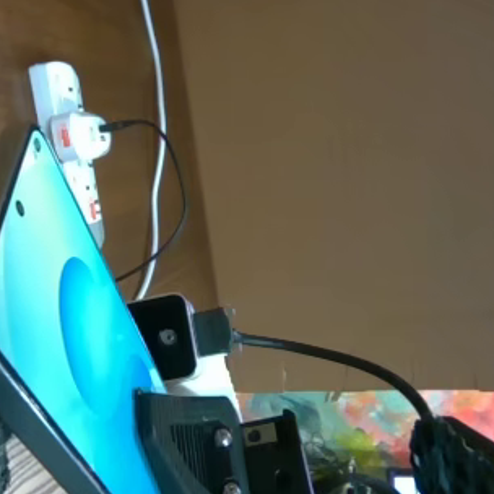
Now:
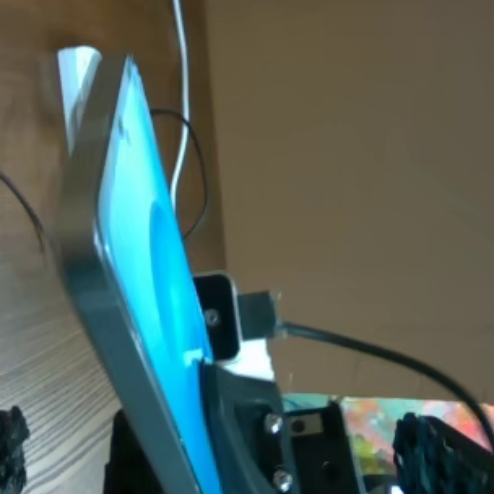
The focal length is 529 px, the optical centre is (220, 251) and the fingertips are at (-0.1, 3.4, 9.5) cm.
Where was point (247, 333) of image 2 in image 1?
[204, 350]
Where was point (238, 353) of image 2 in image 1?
[195, 369]
